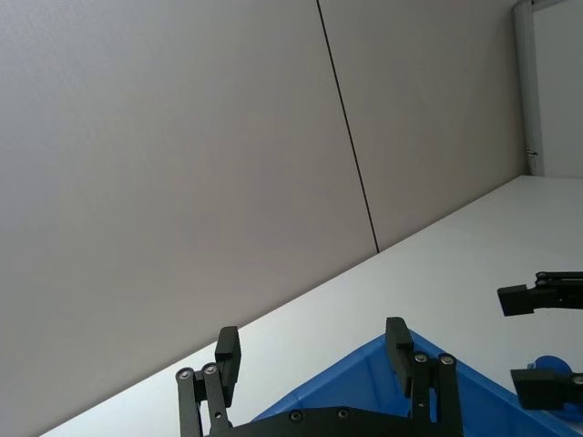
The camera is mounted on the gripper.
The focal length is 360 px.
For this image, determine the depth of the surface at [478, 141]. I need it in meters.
About 0.726 m.
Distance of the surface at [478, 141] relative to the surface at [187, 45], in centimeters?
About 58.3 cm, straight-line.
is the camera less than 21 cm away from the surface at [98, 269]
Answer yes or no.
No
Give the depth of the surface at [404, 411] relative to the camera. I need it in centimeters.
The depth is 33.6 cm.
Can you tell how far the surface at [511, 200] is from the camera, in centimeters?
That's 70.0 cm.
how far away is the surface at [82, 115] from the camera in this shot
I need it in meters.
0.420 m or so.
